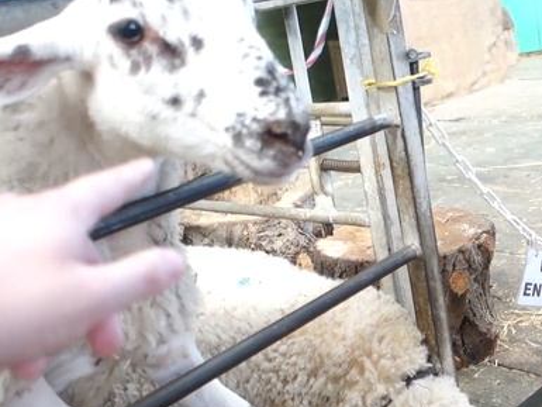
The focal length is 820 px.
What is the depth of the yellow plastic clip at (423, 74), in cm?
189.5
